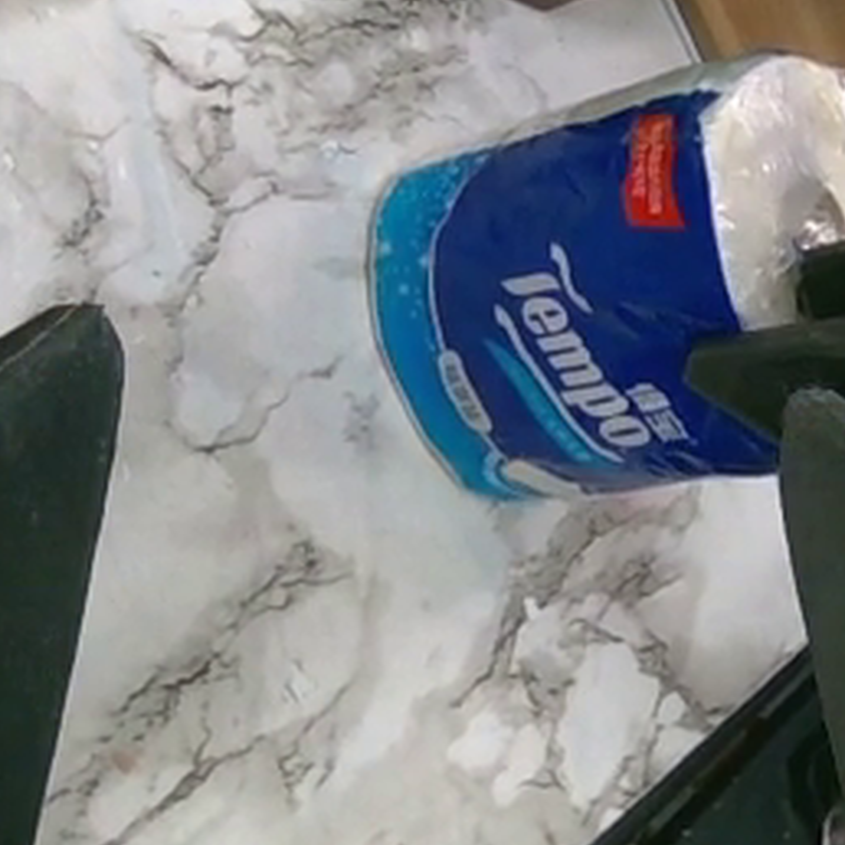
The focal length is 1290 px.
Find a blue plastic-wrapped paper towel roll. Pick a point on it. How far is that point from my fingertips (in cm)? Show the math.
Where the fingertips would meet: pixel (435, 423), depth ≈ 14.9 cm
Blue plastic-wrapped paper towel roll: pixel (558, 263), depth ≈ 31.1 cm
Forward = object depth - fingertip depth = 31.1 - 14.9 = 16.2 cm
Right of the fingertips ≈ 2.3 cm
Down from the fingertips ≈ -1.8 cm
Total distance = √(forward² + right² + down²) = √(16.2² + 2.3² + (-1.8)²) = 16.5 cm
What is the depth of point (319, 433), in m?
0.33
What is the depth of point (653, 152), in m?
0.30
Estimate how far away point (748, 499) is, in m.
0.49
